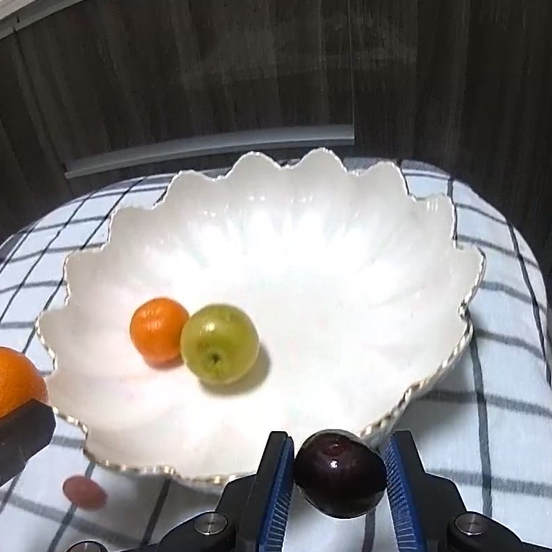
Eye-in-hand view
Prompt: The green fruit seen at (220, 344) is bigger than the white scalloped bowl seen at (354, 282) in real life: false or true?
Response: false

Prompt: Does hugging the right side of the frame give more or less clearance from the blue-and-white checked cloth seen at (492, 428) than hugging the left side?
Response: less

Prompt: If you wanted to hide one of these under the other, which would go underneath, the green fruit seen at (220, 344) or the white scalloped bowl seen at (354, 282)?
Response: the green fruit

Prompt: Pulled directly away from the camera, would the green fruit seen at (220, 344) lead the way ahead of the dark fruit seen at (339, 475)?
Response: yes

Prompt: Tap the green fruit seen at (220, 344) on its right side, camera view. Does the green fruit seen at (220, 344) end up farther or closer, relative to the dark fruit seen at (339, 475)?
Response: farther

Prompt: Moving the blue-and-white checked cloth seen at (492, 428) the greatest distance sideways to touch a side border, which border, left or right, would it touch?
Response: left

